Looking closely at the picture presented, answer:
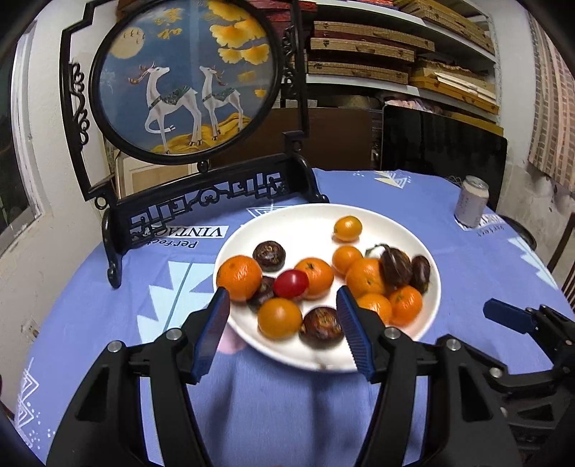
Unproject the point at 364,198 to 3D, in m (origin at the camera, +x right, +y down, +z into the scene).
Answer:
(0.162, -0.072, 0.424)

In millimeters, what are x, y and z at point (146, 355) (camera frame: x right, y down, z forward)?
(-54, 47, 64)

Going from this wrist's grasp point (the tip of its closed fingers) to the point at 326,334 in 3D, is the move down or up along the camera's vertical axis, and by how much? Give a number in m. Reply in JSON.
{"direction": "down", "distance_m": 0.049}

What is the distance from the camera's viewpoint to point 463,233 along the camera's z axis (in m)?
0.316

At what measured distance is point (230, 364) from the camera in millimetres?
173

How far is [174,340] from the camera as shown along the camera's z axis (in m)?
0.069

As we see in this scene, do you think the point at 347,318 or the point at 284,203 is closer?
the point at 347,318

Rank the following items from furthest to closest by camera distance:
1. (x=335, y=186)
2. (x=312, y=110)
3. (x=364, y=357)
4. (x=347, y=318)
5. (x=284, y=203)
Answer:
(x=312, y=110) → (x=335, y=186) → (x=284, y=203) → (x=347, y=318) → (x=364, y=357)

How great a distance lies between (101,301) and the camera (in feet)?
0.728

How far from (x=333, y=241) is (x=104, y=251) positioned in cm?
40.9

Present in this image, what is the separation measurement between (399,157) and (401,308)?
996 millimetres

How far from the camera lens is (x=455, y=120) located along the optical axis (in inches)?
30.39

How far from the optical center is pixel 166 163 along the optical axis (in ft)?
0.932

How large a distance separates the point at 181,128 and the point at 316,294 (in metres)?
0.290

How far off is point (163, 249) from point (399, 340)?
1.113 feet

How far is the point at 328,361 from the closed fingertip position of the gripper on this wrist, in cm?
8.7

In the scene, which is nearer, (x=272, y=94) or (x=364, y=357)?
(x=364, y=357)

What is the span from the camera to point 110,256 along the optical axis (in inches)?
9.91

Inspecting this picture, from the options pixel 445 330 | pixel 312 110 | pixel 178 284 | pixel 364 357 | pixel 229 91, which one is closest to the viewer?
pixel 364 357

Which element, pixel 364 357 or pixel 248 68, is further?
pixel 248 68

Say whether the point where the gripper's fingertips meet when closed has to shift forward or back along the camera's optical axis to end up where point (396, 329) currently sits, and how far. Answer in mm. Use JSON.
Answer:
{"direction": "back", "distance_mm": 56}

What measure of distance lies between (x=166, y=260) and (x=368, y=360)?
307 mm

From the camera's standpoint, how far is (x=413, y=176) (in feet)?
1.693

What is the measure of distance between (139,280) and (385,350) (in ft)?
1.013

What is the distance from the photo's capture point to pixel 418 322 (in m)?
0.168

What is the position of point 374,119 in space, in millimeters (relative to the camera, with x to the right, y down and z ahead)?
(446, -573, 926)

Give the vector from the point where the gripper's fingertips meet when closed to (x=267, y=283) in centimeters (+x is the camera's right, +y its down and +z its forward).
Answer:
(-1.7, 1.4, 8.6)
